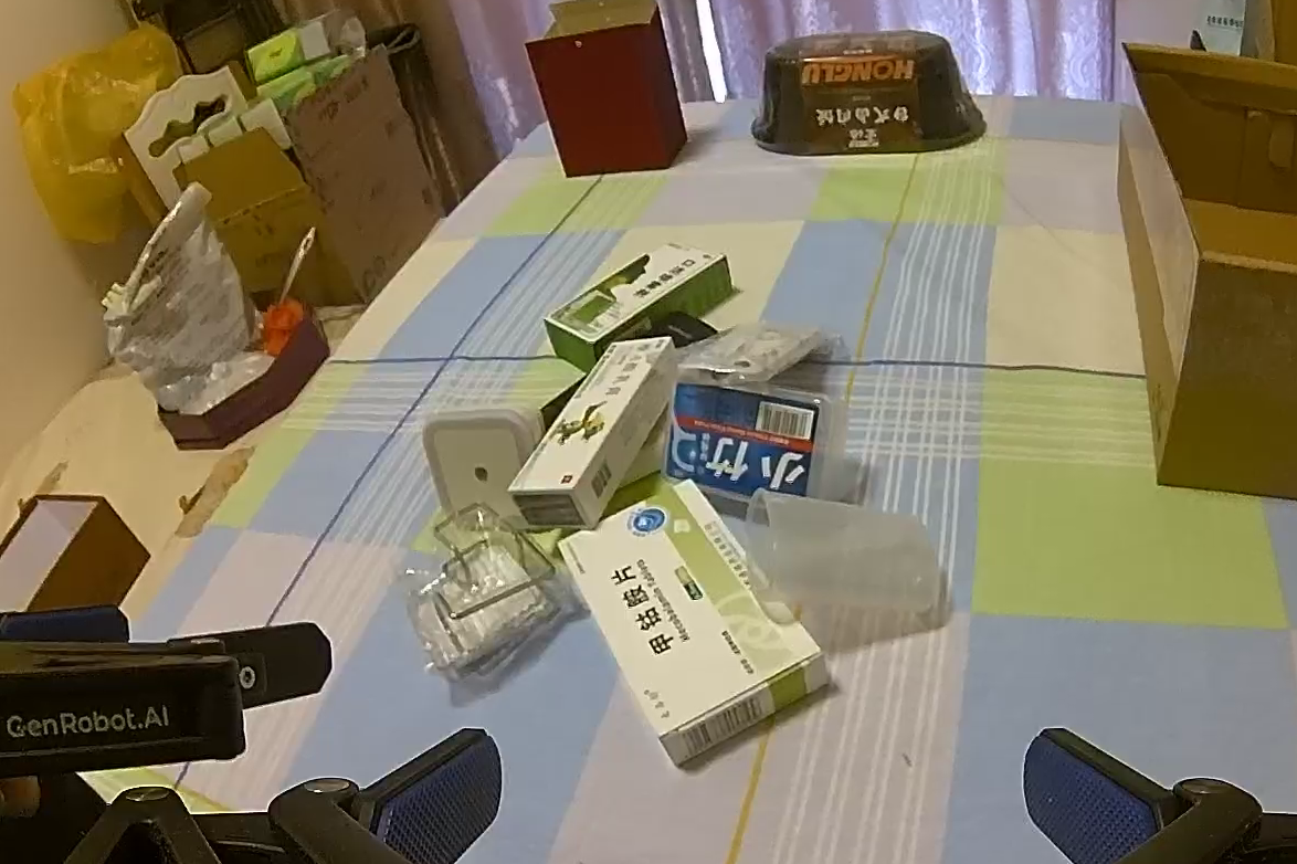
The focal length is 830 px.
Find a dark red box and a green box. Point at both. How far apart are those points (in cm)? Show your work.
Dark red box: at (607, 94), depth ≈ 63.8 cm
Green box: at (638, 304), depth ≈ 49.0 cm
Offset across the image ≈ 24.9 cm
Depth offset = 63.8 − 49.0 = 14.8 cm
Distance = √(offset across the image² + depth offset²) = √(24.9² + 14.8²) = 29.0 cm
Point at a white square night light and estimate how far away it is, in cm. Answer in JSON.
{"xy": [472, 459], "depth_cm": 39.5}
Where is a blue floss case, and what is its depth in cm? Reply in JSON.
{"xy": [754, 436], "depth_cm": 37.2}
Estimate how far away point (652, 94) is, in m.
0.638
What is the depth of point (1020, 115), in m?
0.679
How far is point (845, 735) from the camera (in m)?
0.312
